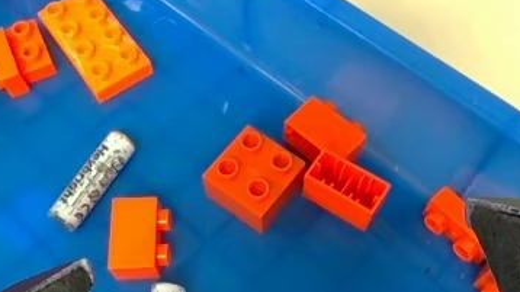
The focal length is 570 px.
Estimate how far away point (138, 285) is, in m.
0.23
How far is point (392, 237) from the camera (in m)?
0.24
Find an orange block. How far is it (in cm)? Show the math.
Position in the image: (98, 45)
Edge pixels: (70, 60), (120, 24)
Span in pixels = √((120 − 70)² + (60 − 24)²) = 62 px
Real span ≈ 2.9 cm
Depth = focal length × real span ÷ span in pixels = 570 × 2.9 ÷ 62 = 26.7 cm
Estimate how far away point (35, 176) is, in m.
0.25
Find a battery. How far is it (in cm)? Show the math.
Position in the image: (111, 156)
Edge pixels: (62, 221), (126, 136)
Span in pixels = √((126 − 62)² + (221 − 136)²) = 106 px
Real span ≈ 4.6 cm
Depth = focal length × real span ÷ span in pixels = 570 × 4.6 ÷ 106 = 24.7 cm
